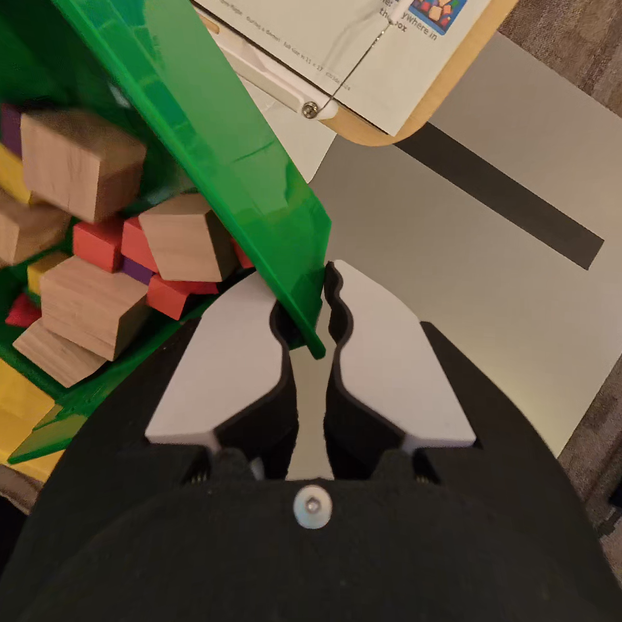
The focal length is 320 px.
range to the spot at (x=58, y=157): 15 centimeters
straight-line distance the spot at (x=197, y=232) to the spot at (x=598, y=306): 56 centimeters
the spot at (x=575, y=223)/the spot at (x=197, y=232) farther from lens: the spot at (x=575, y=223)
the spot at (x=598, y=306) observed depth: 46 centimeters
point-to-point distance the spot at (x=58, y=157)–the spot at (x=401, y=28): 21 centimeters
